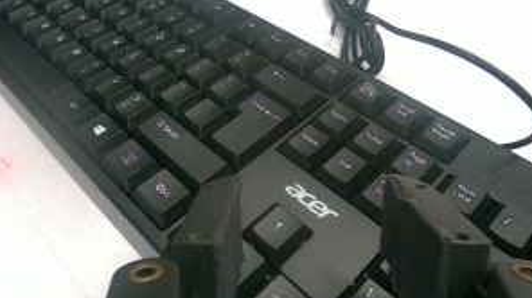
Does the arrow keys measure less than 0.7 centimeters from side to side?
No

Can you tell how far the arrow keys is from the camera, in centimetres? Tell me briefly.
Somewhere near 14 centimeters.

